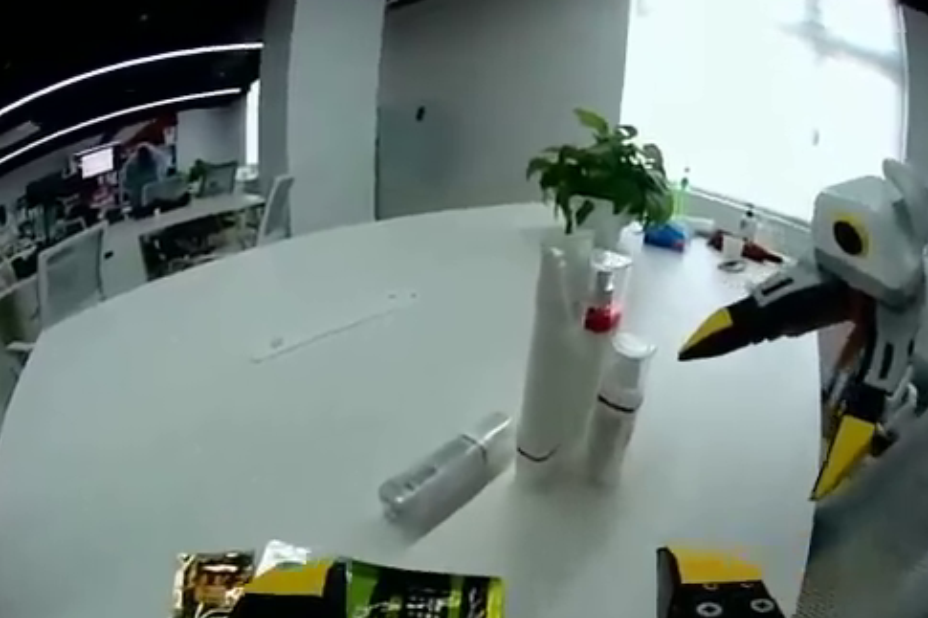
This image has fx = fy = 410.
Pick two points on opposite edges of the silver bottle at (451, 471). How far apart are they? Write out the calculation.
Actual size ≈ 4.6 cm
Edges: (436, 448), (469, 499)
Size in pixels = √((469 - 436)² + (499 - 448)²) = 61 px
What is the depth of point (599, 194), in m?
0.912
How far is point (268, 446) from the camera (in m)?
0.316
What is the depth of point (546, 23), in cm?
209.1
